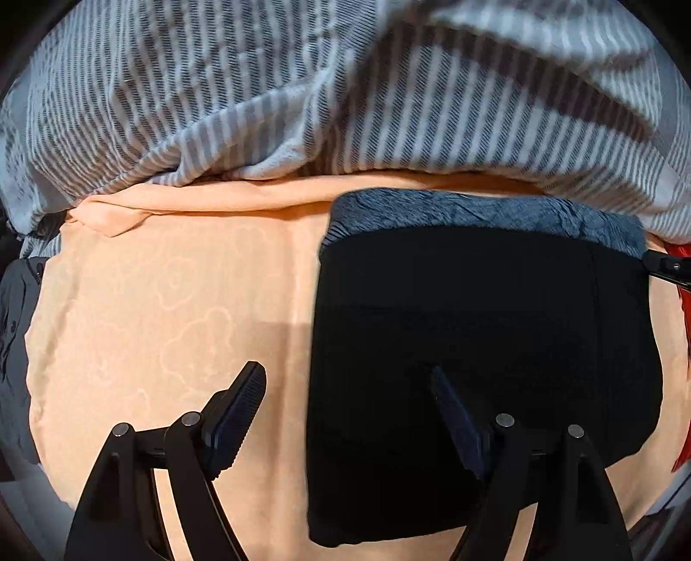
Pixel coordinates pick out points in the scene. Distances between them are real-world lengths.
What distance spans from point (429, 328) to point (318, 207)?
180mm

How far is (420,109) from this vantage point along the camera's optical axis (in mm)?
167

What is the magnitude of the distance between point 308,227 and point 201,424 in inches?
8.62

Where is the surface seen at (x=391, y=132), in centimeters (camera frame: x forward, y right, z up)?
(19.1, 4.0, 13.4)

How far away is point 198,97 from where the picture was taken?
0.157 metres

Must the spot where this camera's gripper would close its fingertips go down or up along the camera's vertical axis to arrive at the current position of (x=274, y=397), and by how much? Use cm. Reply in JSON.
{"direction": "down", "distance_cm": 5.6}

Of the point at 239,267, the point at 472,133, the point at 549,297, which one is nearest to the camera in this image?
the point at 549,297

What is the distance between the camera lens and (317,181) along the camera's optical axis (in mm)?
241

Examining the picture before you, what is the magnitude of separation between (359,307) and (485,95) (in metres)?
0.189

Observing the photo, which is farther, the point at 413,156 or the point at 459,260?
the point at 413,156

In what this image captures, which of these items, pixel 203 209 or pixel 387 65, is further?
pixel 203 209

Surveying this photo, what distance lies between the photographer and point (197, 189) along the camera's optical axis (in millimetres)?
237

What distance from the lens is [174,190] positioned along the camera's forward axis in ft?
0.776

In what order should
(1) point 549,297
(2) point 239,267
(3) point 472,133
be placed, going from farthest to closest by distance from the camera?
1. (2) point 239,267
2. (3) point 472,133
3. (1) point 549,297

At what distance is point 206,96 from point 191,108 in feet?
0.062

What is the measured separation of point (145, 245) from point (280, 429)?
24.8 cm

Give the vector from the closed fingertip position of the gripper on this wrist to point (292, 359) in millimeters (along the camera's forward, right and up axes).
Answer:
(93, -44, -24)

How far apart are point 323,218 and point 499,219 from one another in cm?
16.9

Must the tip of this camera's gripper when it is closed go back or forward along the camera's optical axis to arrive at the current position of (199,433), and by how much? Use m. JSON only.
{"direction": "back", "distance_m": 0.065}

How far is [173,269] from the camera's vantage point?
232 mm

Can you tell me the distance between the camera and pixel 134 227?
250mm

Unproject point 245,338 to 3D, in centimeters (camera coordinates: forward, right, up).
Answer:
(21.6, -8.5, -4.0)

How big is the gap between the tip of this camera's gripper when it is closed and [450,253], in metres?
0.085

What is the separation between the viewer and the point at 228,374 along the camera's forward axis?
0.664 ft

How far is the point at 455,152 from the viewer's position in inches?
7.50

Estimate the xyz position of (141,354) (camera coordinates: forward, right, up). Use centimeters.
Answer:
(20.1, -20.0, -6.2)
